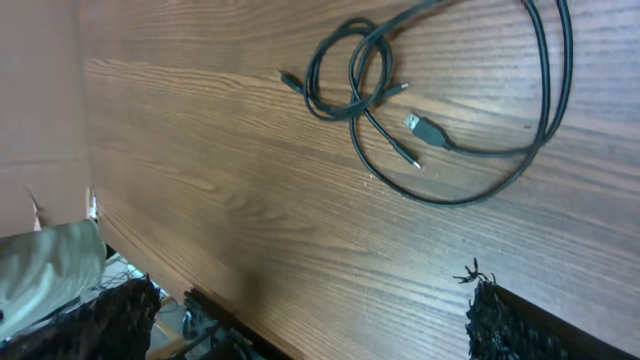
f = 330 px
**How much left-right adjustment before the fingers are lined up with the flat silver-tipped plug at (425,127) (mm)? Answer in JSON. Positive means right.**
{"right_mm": 91}

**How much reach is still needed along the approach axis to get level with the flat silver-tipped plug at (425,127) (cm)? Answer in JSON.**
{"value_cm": 19.7}

